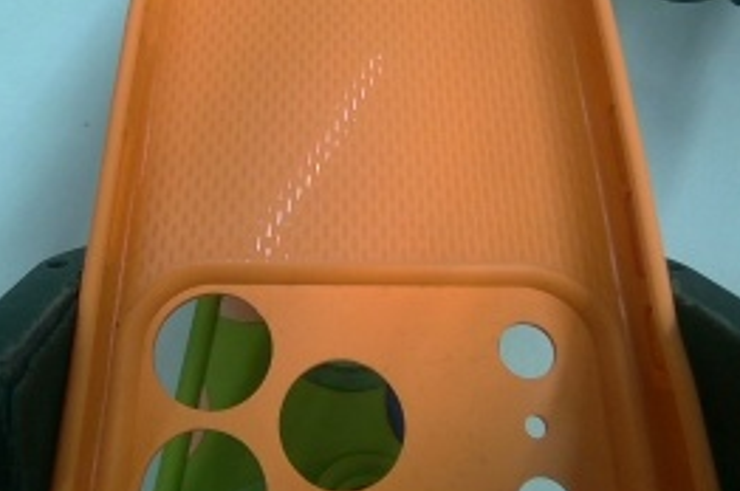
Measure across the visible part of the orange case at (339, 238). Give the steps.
Real span ≈ 7.0 cm
Opposite edges: (90, 237), (655, 240)
Span in pixels = √((655 − 90)² + (240 − 237)²) = 565 px
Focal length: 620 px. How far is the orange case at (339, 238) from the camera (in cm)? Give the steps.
Distance from the camera = focal length × real span ÷ span in pixels = 620 × 7.0 ÷ 565 = 7.7 cm
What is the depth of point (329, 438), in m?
0.14
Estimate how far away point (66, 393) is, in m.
0.07
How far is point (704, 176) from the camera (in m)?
0.18
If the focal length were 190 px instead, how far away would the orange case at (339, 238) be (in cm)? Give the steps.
Distance from the camera = focal length × real span ÷ span in pixels = 190 × 7.0 ÷ 565 = 2.4 cm
